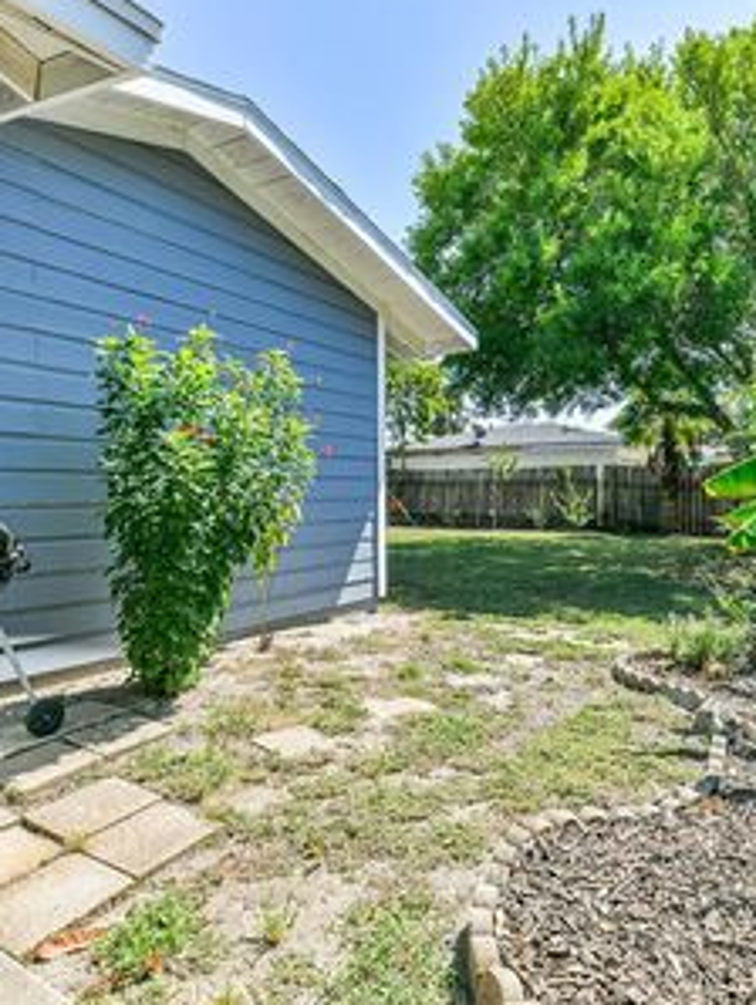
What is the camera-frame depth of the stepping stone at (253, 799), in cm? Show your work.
Edge pixels: (217, 807), (290, 795)
Physical size across the line of sight ≈ 32.7 cm
Apparent size = sqrt((290 - 217)^2 + (807 - 795)^2) = 74 px
Focal length ≈ 680 px
Depth = focal length * physical size / apparent size = 680 * 32.7 / 74 = 300.5 cm
